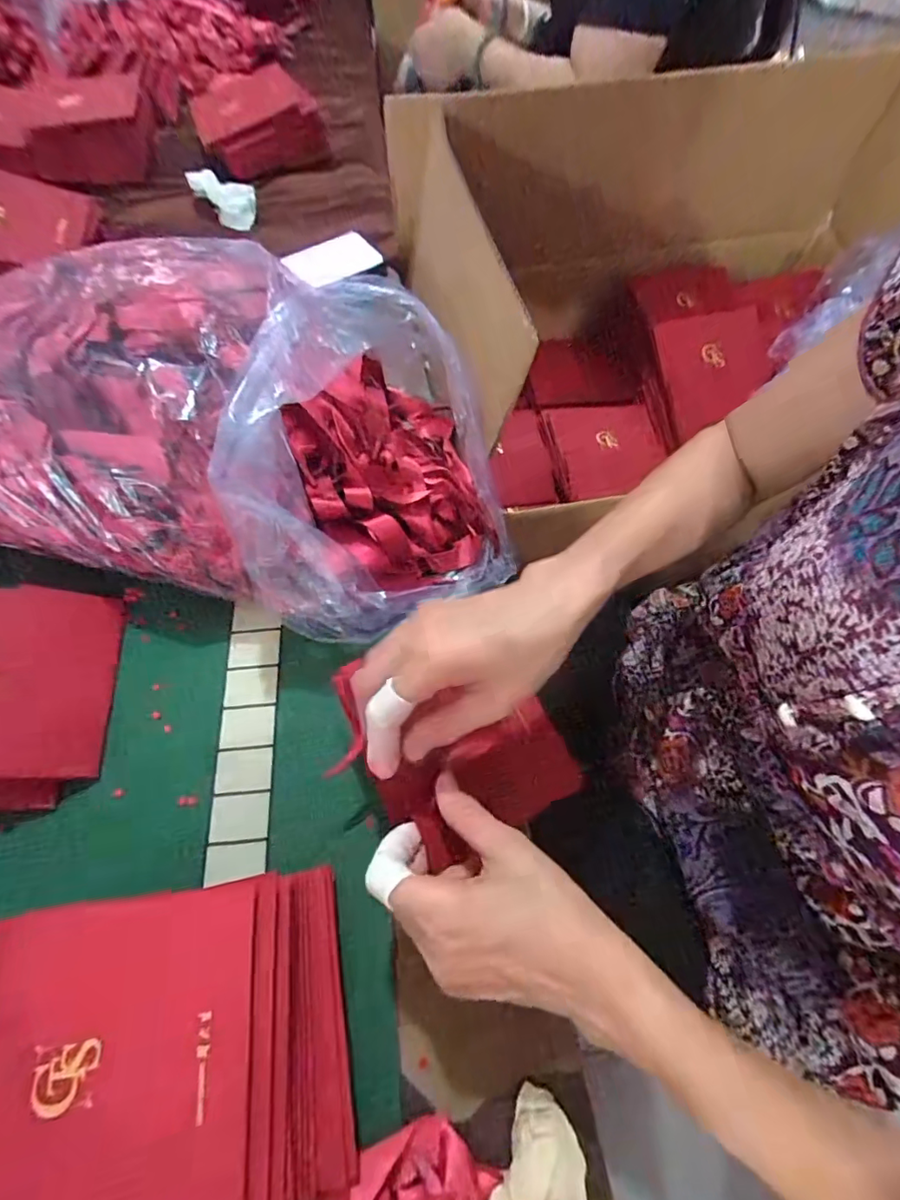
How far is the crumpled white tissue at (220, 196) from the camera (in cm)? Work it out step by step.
Endpoints: (186, 181), (257, 208)
Real span ≈ 9.8 cm
Apparent span = √((257 − 186)² + (208 − 181)²) = 76 px
Focal length ≈ 530 px
Depth = focal length × real span ÷ apparent span = 530 × 9.8 ÷ 76 = 68.3 cm
